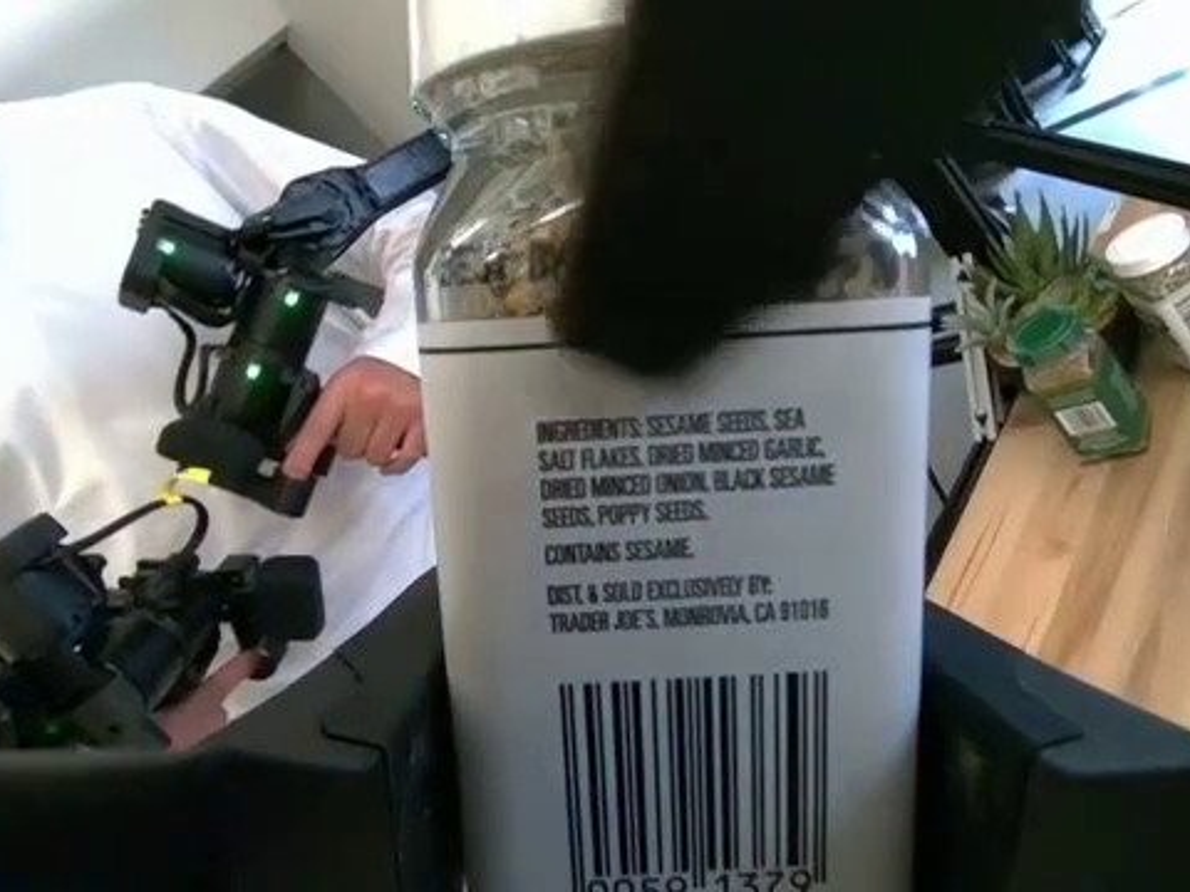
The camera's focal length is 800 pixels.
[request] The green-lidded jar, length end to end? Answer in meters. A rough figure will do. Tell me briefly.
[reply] Estimated 0.11 m.
